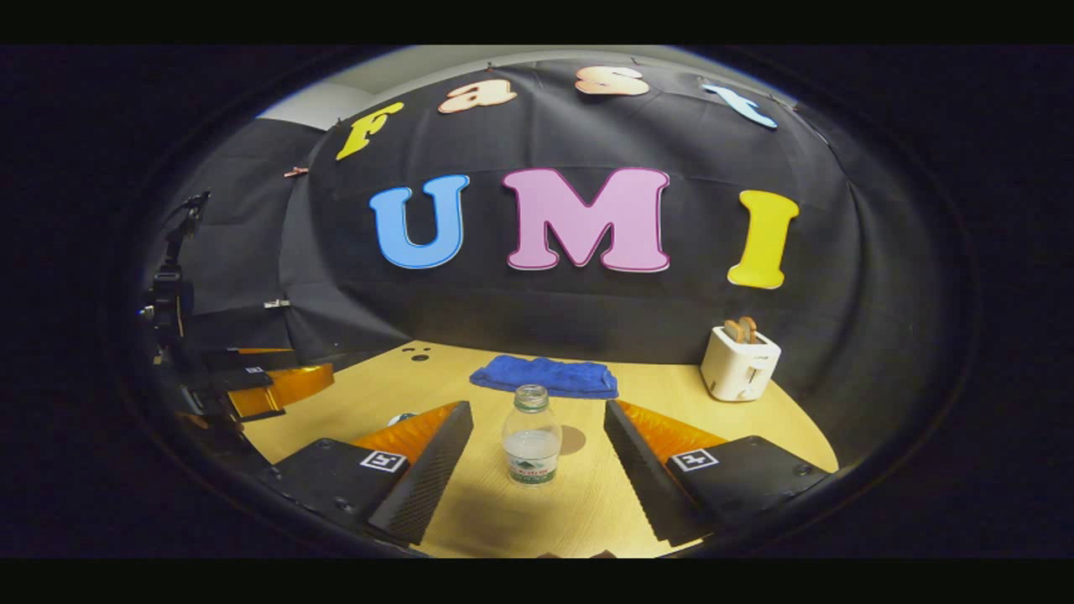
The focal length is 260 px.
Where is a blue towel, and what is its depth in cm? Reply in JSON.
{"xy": [580, 380], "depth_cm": 61.2}
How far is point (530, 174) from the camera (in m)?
0.49
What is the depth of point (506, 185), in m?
0.51
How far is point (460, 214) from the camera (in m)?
0.57
